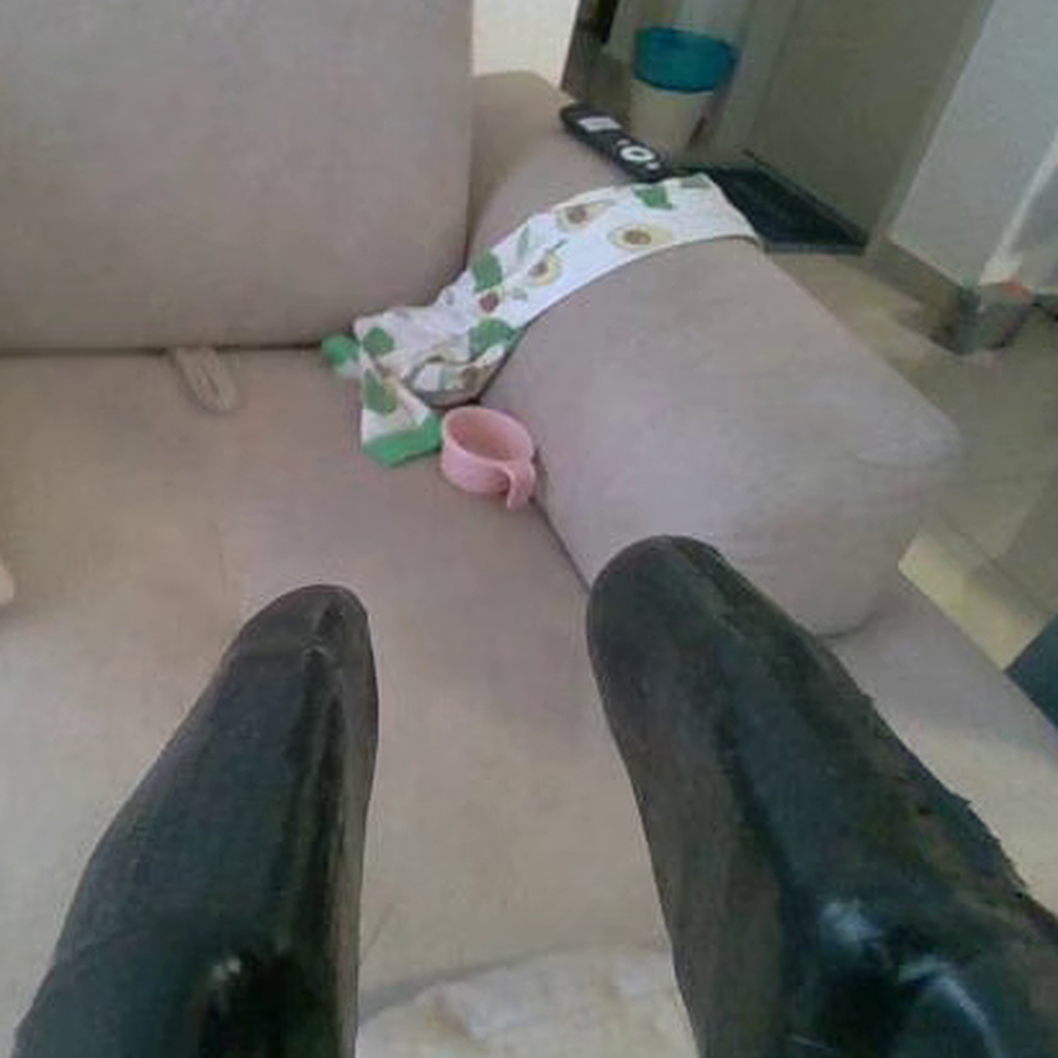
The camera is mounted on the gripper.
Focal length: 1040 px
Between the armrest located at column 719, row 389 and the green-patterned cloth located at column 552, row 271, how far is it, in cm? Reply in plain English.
Straight-line distance, the green-patterned cloth located at column 552, row 271 to the armrest located at column 719, row 389: 20.9 cm.

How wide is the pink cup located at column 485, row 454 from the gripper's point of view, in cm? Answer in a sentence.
For the pink cup located at column 485, row 454, the width is 7.6 cm.

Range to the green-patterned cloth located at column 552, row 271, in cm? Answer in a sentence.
Measured from the camera, the green-patterned cloth located at column 552, row 271 is 87.3 cm away.

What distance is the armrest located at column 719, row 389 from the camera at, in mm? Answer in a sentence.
In this image, the depth of the armrest located at column 719, row 389 is roughly 727 mm.

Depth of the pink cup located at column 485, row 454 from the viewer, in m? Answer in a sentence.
The range from the camera to the pink cup located at column 485, row 454 is 0.832 m.

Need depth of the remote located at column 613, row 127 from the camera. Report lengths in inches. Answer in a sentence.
The z-distance from the camera to the remote located at column 613, row 127 is 39.1 in.

